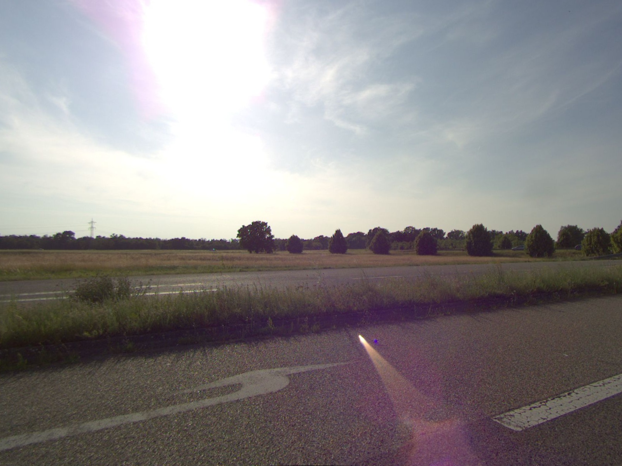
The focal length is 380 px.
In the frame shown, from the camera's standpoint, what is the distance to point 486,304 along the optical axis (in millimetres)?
8507

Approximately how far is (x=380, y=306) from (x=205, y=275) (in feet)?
25.7

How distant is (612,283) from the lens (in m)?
11.4

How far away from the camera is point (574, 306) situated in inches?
327

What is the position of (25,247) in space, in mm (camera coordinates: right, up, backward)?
(-48269, -2435, -65090)

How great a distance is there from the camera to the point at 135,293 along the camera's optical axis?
6.76 metres

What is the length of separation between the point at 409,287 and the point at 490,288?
2332 mm

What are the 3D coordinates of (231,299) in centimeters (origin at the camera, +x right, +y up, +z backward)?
(-134, -108, -643)

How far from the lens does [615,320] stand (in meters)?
7.08

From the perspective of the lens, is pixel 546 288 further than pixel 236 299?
Yes

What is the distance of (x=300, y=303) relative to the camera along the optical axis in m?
6.87

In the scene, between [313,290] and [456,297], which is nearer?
[313,290]

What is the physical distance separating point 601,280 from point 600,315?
5355 mm

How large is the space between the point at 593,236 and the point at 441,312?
8910 centimetres

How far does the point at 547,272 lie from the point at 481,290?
11.4 ft

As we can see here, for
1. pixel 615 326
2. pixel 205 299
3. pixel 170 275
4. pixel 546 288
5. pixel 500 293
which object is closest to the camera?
pixel 205 299

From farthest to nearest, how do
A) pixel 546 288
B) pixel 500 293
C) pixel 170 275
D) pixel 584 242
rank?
pixel 584 242
pixel 170 275
pixel 546 288
pixel 500 293

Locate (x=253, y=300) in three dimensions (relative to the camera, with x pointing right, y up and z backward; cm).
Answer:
(-101, -113, -668)

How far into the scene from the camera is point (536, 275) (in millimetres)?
10336

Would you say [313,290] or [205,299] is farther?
[313,290]

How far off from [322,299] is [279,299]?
33.3 inches

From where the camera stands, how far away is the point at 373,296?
7.60 meters

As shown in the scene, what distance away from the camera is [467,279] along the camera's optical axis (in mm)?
9520
